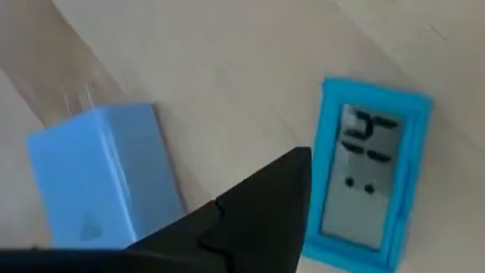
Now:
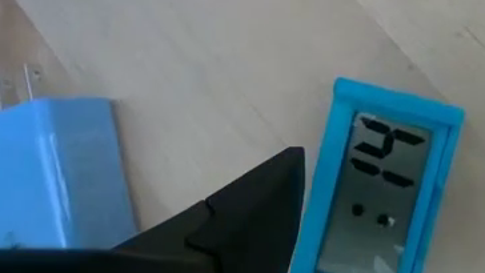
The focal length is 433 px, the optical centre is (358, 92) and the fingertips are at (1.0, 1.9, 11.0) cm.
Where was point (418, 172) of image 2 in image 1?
[395, 150]
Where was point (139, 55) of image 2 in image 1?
[171, 64]
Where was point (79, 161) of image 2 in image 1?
[133, 156]
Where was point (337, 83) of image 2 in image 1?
[325, 82]
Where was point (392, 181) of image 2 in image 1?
[374, 158]
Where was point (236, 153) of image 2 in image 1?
[254, 140]
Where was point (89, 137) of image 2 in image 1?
[139, 135]
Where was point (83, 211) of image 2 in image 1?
[139, 195]
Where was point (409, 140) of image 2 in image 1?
[386, 124]
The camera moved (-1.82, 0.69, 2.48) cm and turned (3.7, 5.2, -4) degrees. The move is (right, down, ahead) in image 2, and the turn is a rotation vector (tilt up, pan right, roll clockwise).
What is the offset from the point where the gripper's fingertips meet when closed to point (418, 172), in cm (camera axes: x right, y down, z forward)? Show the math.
Same point in image 1: (395, 150)
Lens distortion: small
Corrected for the turn = (395, 150) rotated by (-3.7, -5.2, 4) degrees = (351, 180)
Disparity in x = 351 − 418 = -67 px
Pixels from centre = 351 − 358 = -7 px
Depth = (focal length × move right − pixels from centre × move ahead) / disparity = (433 × (-1.82) − (-7) × 2.48) / (-67) = (-788.06 − (-17.36)) / (-67) = -770.7 / (-67) = 11.5 cm
Right of the camera = (x − centre x) × depth / focal length = (418 − 358) × 11.5 / 433 = 1.6 cm
Down from the camera = (y − centre y) × depth / focal length = (172 − 92) × 11.5 / 433 = 2.1 cm
Offset = (right, down, depth) − fingertips = (1.6, 2.1, 11.5) − (1.0, 1.9, 11.0) = (0.6, 0.2, 0.5) cm
Would closing now pinch that exact spot? yes
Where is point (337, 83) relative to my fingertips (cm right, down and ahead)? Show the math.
Same point in image 1: (325, 82)
Lens distortion: small
Corrected for the turn = (325, 82) rotated by (-3.7, -5.2, 4) degrees = (285, 106)
Disparity in x = 285 − 337 = -52 px
Pixels from centre = 285 − 358 = -73 px
Depth = (focal length × move right − pixels from centre × move ahead) / disparity = (433 × (-1.82) − (-73) × 2.48) / (-52) = (-788.06 − (-181.04)) / (-52) = -607.02 / (-52) = 11.7 cm
Right of the camera = (x − centre x) × depth / focal length = (337 − 358) × 11.7 / 433 = -0.6 cm
Down from the camera = (y − centre y) × depth / focal length = (83 − 92) × 11.7 / 433 = -0.2 cm
Offset = (right, down, depth) − fingertips = (-0.6, -0.2, 11.7) − (1.0, 1.9, 11.0) = (-1.6, -2.1, 0.7) cm
Would closing now pinch that exact spot? maybe
